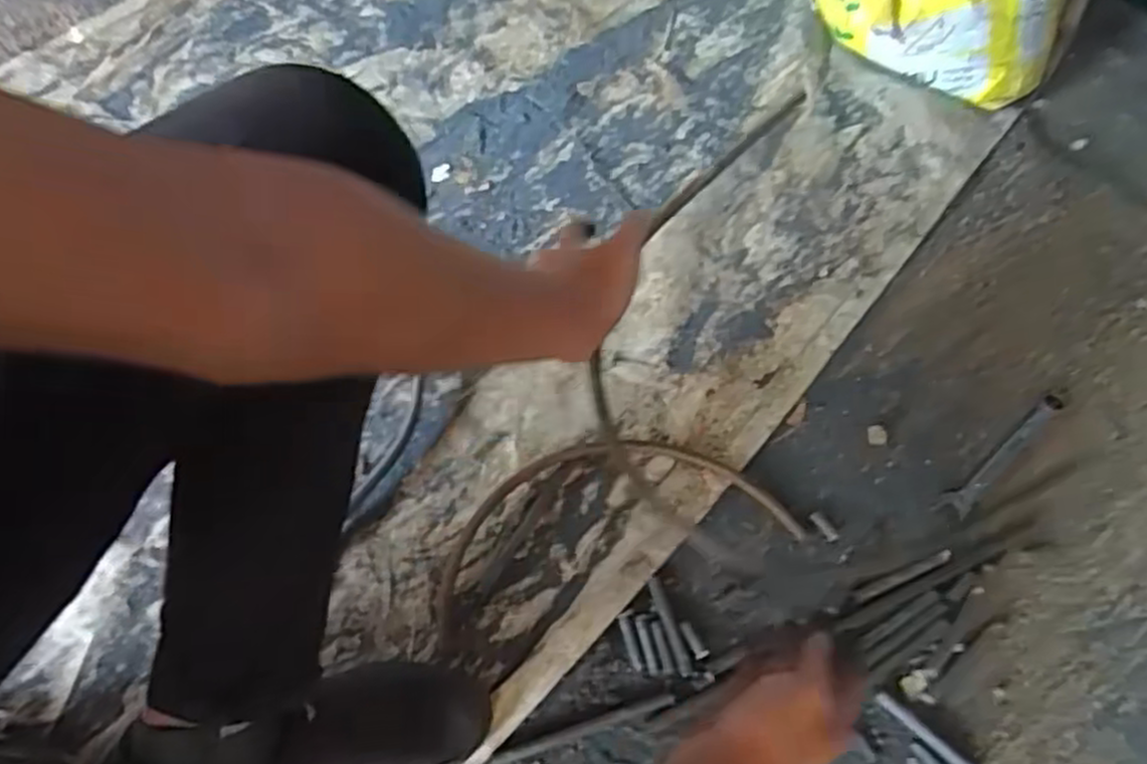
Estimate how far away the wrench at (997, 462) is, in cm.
76.7
